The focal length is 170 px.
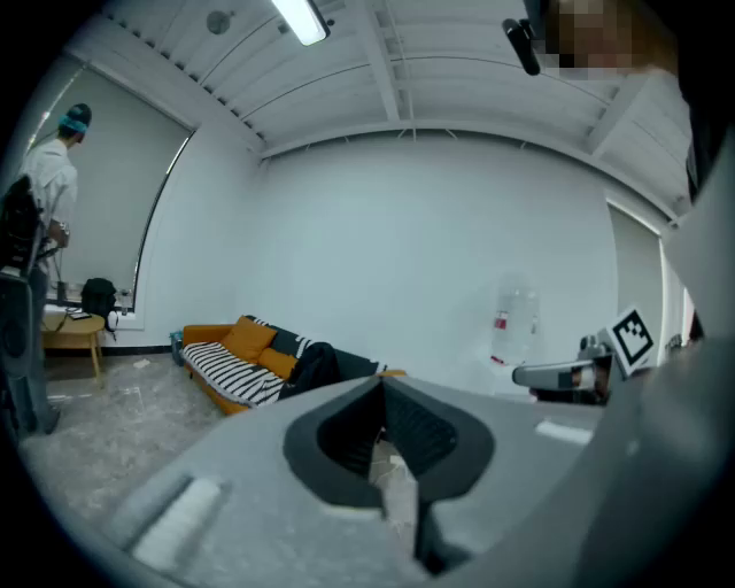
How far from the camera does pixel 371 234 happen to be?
921 mm

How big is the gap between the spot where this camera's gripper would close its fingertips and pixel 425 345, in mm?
726

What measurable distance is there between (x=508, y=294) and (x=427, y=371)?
51.6 cm

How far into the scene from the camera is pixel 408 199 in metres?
0.892

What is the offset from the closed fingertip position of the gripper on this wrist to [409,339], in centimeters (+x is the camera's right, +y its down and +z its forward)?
(17.6, 16.1, 68.2)

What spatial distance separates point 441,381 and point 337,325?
0.587m

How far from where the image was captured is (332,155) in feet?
3.633

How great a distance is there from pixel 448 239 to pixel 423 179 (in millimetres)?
412

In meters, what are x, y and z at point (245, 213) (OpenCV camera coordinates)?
(-1.146, -0.744, 1.301)

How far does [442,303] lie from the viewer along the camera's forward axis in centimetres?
77.3

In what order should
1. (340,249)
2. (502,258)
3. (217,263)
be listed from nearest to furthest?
(502,258) < (340,249) < (217,263)

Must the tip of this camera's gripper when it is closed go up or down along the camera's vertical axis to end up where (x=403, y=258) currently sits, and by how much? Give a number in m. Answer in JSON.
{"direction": "up", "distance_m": 0.230}

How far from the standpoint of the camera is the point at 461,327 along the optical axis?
2.407 feet

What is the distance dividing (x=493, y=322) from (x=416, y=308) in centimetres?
36.6

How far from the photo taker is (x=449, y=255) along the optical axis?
79.0 centimetres

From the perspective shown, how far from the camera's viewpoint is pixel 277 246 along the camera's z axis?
1.101 metres

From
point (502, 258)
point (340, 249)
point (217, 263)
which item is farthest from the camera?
point (217, 263)

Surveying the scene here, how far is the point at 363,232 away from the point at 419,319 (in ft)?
1.829

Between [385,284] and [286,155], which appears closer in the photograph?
[385,284]

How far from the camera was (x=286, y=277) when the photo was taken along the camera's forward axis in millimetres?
1037

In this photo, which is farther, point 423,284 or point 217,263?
point 217,263

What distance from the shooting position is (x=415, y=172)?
90.1 centimetres

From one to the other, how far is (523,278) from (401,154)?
1.032 m

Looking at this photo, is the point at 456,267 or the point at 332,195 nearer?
the point at 456,267

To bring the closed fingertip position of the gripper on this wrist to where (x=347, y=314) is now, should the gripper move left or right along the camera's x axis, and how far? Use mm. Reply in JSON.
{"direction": "left", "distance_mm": 128}

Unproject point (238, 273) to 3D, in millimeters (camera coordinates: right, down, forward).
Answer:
(-1058, -162, 1189)

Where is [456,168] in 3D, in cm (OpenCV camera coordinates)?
(50.9, -74.6, 83.1)
